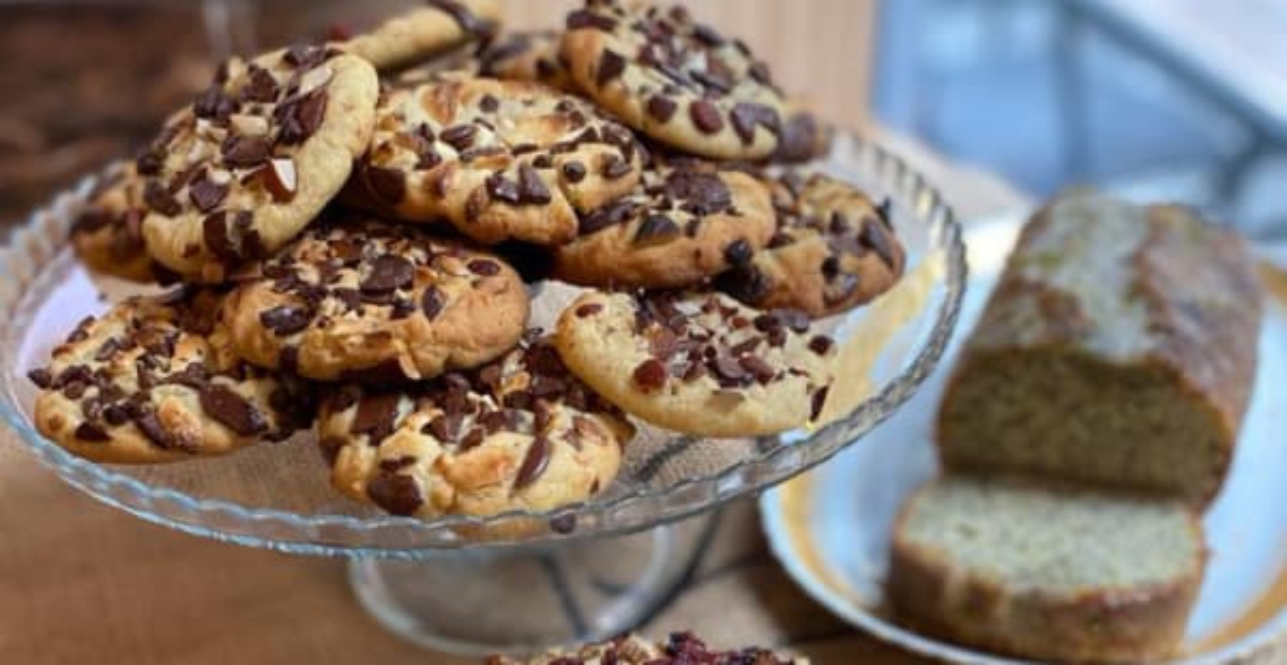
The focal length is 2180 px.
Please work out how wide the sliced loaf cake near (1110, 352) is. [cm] 12 centimetres
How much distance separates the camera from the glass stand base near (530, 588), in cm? 74 centimetres
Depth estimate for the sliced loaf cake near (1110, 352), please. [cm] 77 centimetres
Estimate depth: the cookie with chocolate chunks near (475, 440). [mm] 575 millimetres
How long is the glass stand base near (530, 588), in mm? 109 millimetres
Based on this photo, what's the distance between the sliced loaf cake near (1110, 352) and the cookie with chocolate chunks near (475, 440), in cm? 29 centimetres
